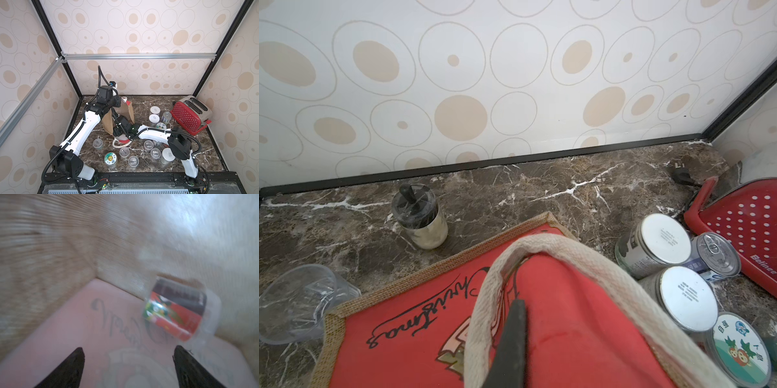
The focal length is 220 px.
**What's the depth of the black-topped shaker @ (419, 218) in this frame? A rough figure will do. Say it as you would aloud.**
Thirty-two centimetres

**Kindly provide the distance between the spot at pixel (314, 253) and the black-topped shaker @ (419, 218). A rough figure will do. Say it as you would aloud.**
Twenty-three centimetres

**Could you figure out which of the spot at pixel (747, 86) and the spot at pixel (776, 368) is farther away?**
The spot at pixel (747, 86)

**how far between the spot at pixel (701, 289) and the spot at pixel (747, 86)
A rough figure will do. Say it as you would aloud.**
Fifty-nine centimetres

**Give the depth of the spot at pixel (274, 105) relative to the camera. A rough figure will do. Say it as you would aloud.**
Thirty-five centimetres

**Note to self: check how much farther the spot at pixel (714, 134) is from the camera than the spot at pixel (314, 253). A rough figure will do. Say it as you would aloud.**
Twenty-eight centimetres

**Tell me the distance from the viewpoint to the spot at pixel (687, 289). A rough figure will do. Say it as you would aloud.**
Thirty-one centimetres

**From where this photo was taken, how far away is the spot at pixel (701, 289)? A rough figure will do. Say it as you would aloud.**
Thirty-one centimetres

